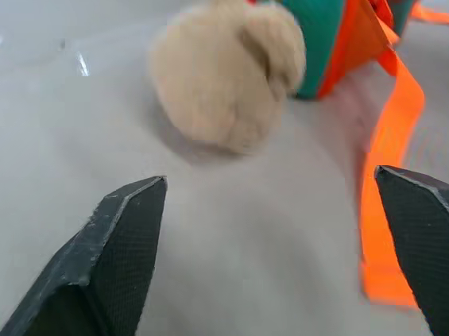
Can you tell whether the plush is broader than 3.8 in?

No

